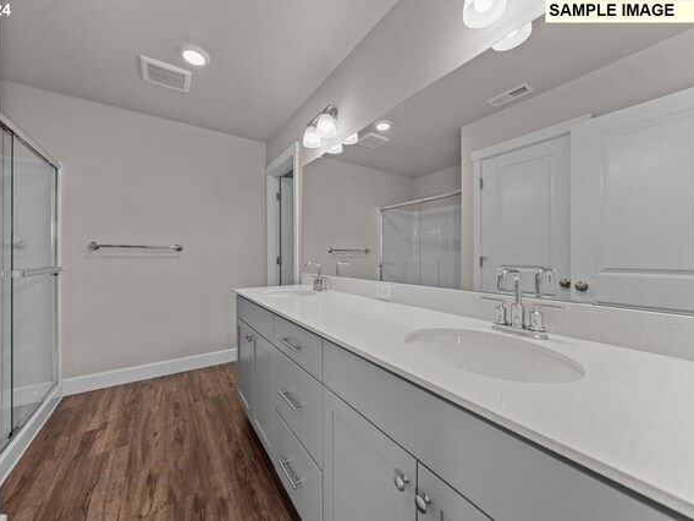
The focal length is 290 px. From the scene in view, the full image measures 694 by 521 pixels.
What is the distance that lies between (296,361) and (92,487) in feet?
3.88

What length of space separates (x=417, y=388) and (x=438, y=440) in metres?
0.10

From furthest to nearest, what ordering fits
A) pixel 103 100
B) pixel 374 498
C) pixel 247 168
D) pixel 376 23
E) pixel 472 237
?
pixel 247 168 → pixel 103 100 → pixel 376 23 → pixel 472 237 → pixel 374 498

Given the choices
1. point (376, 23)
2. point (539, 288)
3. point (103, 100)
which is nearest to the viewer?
point (539, 288)

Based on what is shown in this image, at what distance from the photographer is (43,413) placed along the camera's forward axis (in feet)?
6.16

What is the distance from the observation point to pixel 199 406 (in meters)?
2.05

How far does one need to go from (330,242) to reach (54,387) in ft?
7.43

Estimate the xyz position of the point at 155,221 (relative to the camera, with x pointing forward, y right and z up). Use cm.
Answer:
(262, -171, 34)

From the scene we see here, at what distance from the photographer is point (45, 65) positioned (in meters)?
1.92

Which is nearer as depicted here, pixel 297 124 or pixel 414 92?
pixel 414 92

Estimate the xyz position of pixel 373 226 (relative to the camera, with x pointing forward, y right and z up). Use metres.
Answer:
(1.65, 0.15, 0.19)

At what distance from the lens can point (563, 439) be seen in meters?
0.38

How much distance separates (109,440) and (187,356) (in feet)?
3.62

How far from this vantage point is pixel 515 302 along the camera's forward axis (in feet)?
3.01

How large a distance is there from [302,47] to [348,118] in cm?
51

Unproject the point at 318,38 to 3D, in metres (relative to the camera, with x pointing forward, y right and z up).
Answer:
(1.75, -0.17, 1.32)

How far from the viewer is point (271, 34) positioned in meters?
1.72

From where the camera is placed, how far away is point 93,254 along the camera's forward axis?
2.37 meters

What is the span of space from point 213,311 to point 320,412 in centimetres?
233

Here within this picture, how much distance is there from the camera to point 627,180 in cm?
74

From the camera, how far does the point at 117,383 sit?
242 cm

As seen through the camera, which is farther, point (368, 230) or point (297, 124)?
point (297, 124)

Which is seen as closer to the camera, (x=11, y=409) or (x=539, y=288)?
(x=539, y=288)
